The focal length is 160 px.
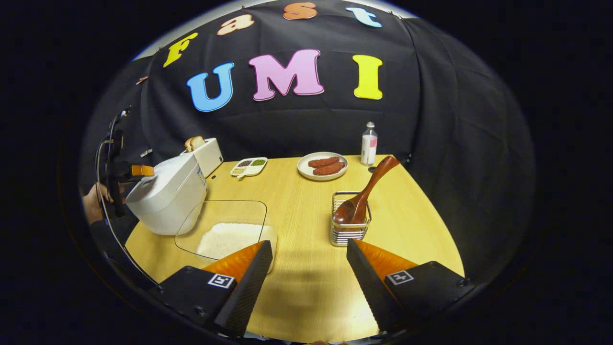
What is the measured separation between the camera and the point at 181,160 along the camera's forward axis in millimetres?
378

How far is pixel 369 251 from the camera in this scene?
10.9 centimetres

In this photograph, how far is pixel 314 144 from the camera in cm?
80.5

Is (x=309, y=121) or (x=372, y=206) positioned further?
(x=309, y=121)

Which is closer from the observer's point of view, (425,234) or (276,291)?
(276,291)

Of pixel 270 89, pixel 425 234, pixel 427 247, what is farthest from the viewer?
pixel 270 89

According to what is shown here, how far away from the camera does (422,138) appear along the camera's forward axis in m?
0.709

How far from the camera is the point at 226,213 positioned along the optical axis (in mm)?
340

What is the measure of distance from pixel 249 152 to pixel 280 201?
1.606 ft

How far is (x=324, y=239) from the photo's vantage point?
326 millimetres

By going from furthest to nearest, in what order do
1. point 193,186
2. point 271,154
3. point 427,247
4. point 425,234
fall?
point 271,154 > point 193,186 > point 425,234 > point 427,247

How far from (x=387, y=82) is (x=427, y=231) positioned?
2.660ft

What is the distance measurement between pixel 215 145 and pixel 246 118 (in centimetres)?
22.5

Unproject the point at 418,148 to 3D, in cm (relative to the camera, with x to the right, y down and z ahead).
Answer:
(69.6, -19.8, 76.2)

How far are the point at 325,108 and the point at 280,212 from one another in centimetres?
59.5

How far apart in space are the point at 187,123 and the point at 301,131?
0.707 m

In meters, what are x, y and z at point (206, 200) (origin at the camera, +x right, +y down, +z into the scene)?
(-0.386, 0.101, 0.493)

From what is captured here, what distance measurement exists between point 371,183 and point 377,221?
0.144m

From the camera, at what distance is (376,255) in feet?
0.330

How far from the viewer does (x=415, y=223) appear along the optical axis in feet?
1.041

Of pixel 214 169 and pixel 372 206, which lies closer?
pixel 372 206

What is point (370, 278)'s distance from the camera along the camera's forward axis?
0.074 m

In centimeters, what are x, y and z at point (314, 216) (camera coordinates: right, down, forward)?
(2.0, 12.0, 39.8)
